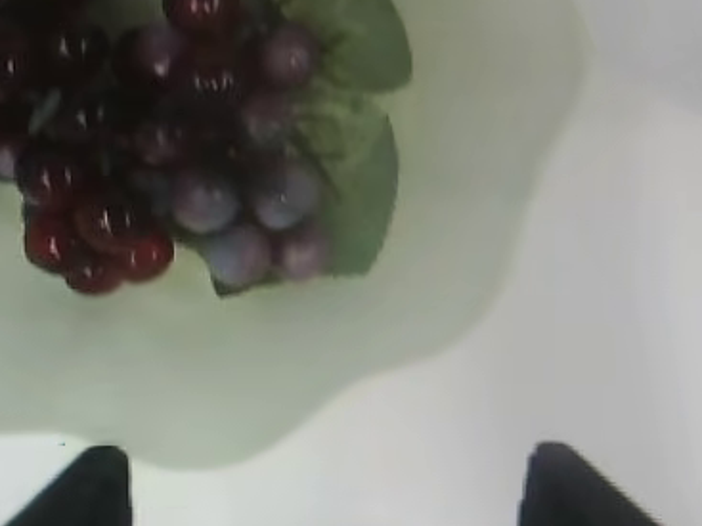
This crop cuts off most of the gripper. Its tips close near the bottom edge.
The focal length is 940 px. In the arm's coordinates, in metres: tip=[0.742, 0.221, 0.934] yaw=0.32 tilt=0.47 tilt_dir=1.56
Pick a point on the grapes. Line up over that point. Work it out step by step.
Grapes: at (83, 81)
Going straight down, the gripper lands at: (243, 419)
Gap right in the image ≈ -0.042 m
Gap up in the image ≈ 0.084 m
Image right, in the arm's axes = (cos(yaw), sin(yaw)) = (cos(0.32), sin(0.32)) = (0.949, 0.315)
Image up, in the arm's axes = (-sin(yaw), cos(yaw)) = (-0.315, 0.949)
Move = gap right * image right + gap up * image up = -0.042 * (0.949, 0.315) + 0.084 * (-0.315, 0.949) = (-0.066, 0.066) m
Goal = tip + move = (0.742, 0.221) + (-0.066, 0.066) = (0.676, 0.287) m
Length of the move = sqrt((-0.066)^2 + 0.066^2) = 0.093 m
Already lined up (within 0.02 m)? 0.093 >= 0.02, so no
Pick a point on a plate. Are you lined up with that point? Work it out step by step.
Plate: at (502, 81)
Going straight down, the gripper lands at: (243, 419)
Gap right in the image ≈ 0.072 m
Gap up in the image ≈ 0.094 m
Image right, in the arm's axes = (cos(yaw), sin(yaw)) = (cos(0.32), sin(0.32)) = (0.949, 0.315)
Image up, in the arm's axes = (-sin(yaw), cos(yaw)) = (-0.315, 0.949)
Move = gap right * image right + gap up * image up = 0.072 * (0.949, 0.315) + 0.094 * (-0.315, 0.949) = (0.039, 0.112) m
Goal = tip + move = (0.742, 0.221) + (0.039, 0.112) = (0.781, 0.333) m
Length of the move = sqrt(0.039^2 + 0.112^2) = 0.119 m
Lined up (within 0.02 m)? 0.119 >= 0.02, so no
